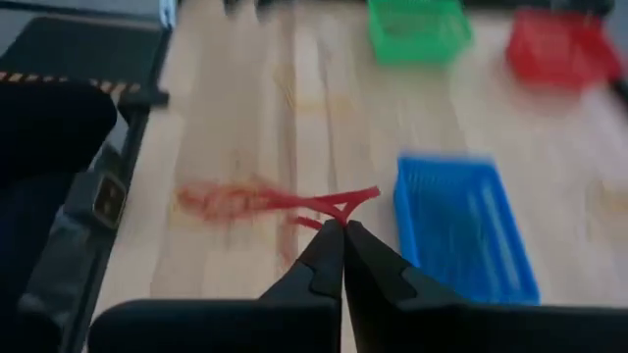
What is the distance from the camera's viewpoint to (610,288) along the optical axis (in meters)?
0.356

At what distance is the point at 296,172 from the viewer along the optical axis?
38.2 cm

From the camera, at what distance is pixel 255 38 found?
495 millimetres

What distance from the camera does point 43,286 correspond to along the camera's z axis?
283 mm

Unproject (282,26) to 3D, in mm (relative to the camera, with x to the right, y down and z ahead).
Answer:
(-54, -246, 518)

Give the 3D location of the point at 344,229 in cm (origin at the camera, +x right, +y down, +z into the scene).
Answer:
(0.9, 1.6, 9.7)

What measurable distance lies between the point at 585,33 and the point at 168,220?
71.3cm

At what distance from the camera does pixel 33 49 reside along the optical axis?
4.278ft

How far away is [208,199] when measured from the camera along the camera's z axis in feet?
1.146

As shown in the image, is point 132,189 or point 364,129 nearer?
point 132,189

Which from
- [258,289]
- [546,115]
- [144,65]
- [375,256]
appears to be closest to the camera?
[375,256]

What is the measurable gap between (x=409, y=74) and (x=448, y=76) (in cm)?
6.6

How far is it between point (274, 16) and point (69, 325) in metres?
0.496

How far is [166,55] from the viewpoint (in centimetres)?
45.3

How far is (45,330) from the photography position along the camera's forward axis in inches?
10.59

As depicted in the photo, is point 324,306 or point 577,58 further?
point 577,58

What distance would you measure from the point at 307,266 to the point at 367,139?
363 mm
